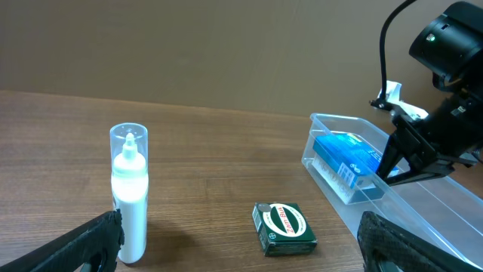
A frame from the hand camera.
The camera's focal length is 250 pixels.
- Tell me, which is farther from the gripper's fingertips: the bottle or the green box near <287, 238>?
- The green box
- Straight-line check: does the container near <433, 208> lie more than 20 centimeters from the fingertips? (yes/no)
- Yes
